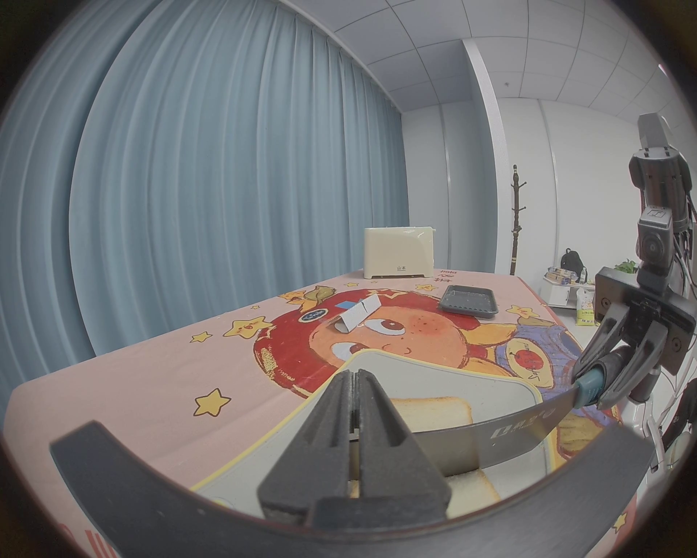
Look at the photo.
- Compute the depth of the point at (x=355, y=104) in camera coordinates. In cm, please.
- around 140.6 cm
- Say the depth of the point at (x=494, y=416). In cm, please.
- around 10.4 cm
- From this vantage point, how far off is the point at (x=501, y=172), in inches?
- around 43.4 in
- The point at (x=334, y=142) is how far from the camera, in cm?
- around 125.6 cm
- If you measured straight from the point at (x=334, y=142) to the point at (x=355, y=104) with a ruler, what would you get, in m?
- around 0.669 m
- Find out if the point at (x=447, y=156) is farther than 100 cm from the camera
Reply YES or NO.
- YES
